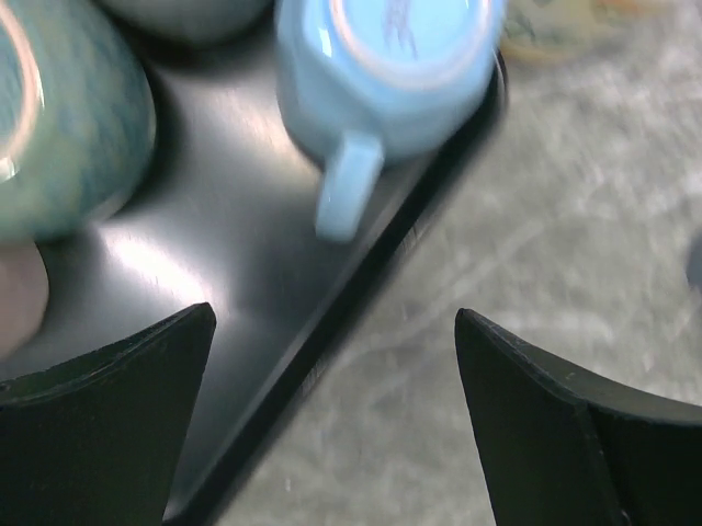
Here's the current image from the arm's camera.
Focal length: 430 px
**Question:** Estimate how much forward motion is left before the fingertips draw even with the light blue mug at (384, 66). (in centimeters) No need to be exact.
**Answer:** Close to 4 centimeters.

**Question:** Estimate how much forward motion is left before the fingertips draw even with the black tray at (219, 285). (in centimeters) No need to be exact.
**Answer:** Close to 6 centimeters.

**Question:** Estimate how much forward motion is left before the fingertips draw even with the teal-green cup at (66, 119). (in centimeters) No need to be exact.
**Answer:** Close to 4 centimeters.

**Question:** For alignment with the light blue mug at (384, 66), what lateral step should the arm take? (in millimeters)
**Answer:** Around 15 millimeters right.

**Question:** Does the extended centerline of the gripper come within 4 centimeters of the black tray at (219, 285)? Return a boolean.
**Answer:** False

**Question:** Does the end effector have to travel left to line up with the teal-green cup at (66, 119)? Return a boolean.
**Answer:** True

